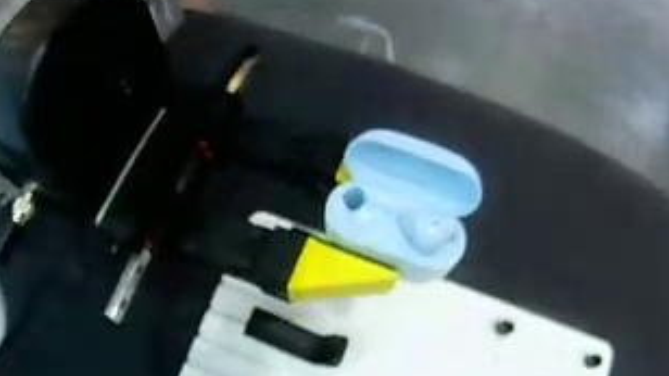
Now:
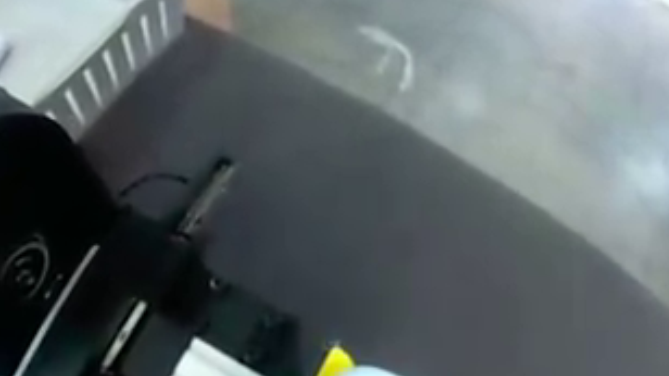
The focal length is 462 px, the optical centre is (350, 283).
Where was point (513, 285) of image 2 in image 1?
[506, 174]
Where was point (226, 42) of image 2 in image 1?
[226, 20]
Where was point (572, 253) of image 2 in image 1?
[554, 144]
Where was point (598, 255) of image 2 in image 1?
[578, 144]
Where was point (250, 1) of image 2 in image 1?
[231, 10]
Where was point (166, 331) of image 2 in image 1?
[210, 251]
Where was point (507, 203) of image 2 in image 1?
[487, 110]
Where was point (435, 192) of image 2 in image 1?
[423, 109]
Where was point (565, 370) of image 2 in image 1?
[569, 241]
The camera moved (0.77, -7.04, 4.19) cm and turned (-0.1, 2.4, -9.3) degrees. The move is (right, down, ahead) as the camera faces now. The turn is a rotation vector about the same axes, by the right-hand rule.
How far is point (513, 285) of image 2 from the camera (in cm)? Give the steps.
In image 1: (506, 174)
Lens distortion: too large to triangulate
Depth by eye ≈ 31.8 cm
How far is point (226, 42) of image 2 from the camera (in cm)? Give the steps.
In image 1: (226, 20)
Lens distortion: too large to triangulate
Depth by eye ≈ 33.4 cm
